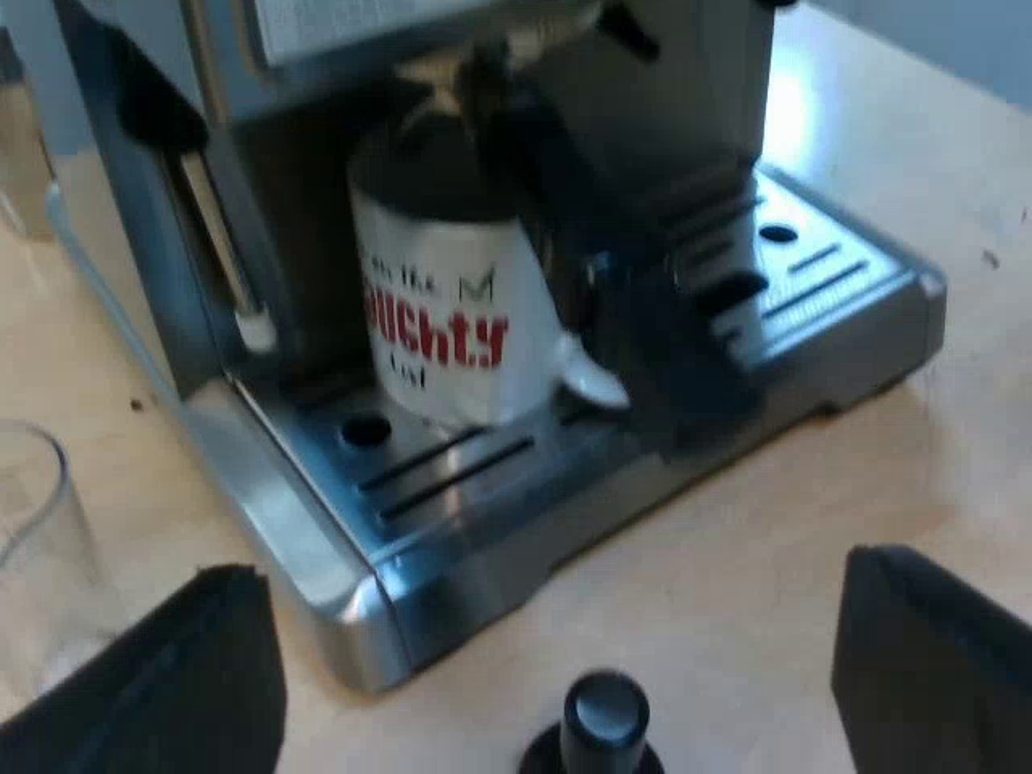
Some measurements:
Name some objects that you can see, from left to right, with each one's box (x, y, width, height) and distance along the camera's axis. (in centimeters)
- clear drinking glass: [0, 419, 121, 299]; 29.0 cm
- silver espresso machine: [3, 0, 944, 692]; 30.6 cm
- white mug: [352, 184, 277, 242]; 33.0 cm
- black portafilter: [460, 60, 299, 396]; 21.5 cm
- black coffee tamper: [519, 671, 145, 103]; 27.3 cm

